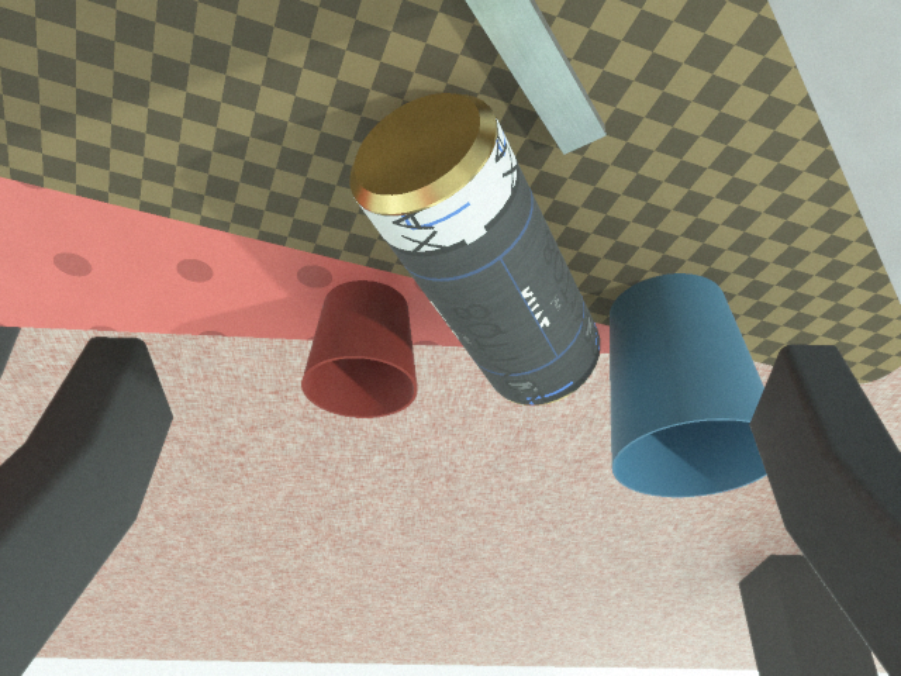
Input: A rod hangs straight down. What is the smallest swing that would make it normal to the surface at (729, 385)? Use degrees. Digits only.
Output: 84
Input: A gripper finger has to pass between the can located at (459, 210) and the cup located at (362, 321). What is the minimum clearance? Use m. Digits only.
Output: 0.024
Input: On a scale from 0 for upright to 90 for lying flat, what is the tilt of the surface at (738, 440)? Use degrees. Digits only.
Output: 6
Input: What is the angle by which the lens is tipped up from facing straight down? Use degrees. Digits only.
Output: 54
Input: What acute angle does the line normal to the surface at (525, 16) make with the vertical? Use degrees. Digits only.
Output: 0
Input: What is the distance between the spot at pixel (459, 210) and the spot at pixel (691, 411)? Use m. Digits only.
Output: 0.123
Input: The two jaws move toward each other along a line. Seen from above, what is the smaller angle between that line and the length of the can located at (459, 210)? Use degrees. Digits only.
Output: 67
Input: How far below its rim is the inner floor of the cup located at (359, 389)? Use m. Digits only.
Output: 0.041
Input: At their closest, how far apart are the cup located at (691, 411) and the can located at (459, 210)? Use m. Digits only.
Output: 0.009
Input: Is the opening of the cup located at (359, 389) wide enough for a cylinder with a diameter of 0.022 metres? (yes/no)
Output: yes
